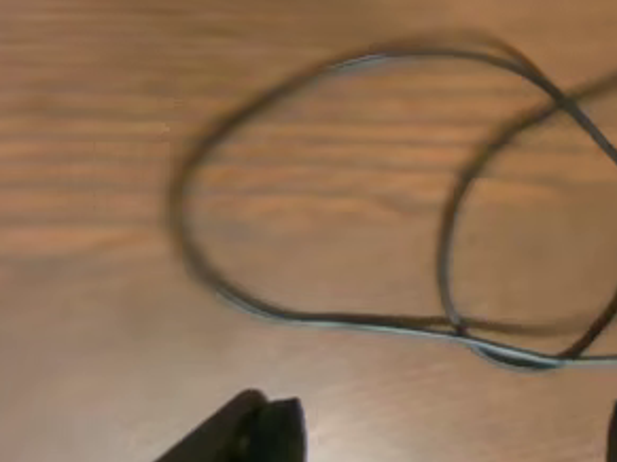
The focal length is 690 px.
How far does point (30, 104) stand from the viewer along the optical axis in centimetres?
34.0

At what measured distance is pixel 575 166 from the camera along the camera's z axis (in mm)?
372

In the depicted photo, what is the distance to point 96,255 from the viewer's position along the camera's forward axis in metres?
0.34

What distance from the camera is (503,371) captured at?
1.187 ft

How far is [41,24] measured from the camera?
1.121 ft

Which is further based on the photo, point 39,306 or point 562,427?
point 562,427

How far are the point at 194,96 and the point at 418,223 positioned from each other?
128 millimetres

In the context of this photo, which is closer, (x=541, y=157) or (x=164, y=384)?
(x=164, y=384)

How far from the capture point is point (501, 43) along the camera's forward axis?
1.213 ft

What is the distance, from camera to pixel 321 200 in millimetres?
354

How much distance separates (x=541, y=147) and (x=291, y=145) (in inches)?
5.46

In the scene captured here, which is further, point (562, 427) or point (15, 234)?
point (562, 427)

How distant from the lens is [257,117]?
35.2cm

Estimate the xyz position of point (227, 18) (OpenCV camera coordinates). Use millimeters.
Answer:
(-39, -106, 352)

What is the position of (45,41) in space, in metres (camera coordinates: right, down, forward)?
(-0.117, -0.088, 0.342)

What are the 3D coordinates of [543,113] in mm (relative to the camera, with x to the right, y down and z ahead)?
(132, -66, 371)

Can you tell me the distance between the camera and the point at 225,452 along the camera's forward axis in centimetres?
7.9

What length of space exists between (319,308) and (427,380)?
6.8 centimetres

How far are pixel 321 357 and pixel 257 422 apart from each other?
267 millimetres

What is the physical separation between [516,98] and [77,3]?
0.23 metres

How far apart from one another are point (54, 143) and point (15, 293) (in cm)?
6.8
